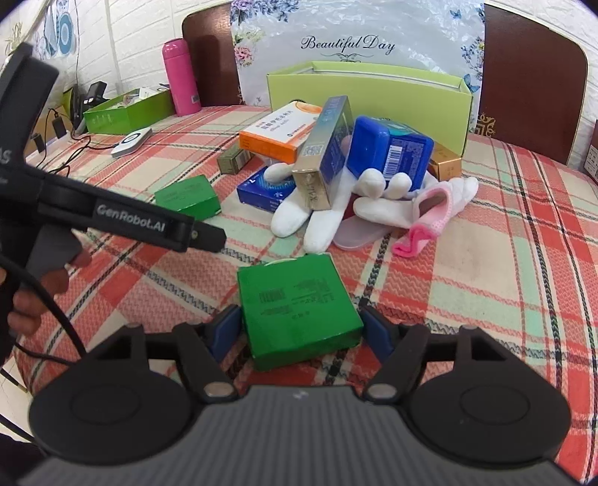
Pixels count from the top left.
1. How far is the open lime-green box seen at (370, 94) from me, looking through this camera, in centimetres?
30.3
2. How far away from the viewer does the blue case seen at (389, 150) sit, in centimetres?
20.3
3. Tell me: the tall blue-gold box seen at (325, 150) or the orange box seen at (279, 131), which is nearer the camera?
tall blue-gold box
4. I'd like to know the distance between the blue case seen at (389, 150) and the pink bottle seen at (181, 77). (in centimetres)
55.6
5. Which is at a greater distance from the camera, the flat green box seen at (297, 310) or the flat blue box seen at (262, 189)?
flat blue box
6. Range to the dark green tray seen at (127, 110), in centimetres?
47.4
